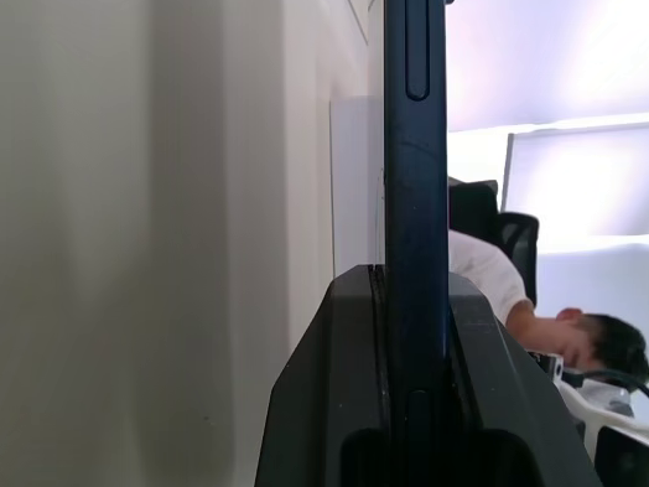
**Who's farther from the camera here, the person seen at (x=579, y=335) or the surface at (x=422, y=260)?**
The person seen at (x=579, y=335)

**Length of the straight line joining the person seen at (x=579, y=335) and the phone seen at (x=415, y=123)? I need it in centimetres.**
Approx. 95.0 cm

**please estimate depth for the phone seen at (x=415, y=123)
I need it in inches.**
Approx. 2.6 in

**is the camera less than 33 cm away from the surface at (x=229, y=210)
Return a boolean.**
True

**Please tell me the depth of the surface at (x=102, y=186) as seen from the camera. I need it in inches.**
Approx. 3.4 in

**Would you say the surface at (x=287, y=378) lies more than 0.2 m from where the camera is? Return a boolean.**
False

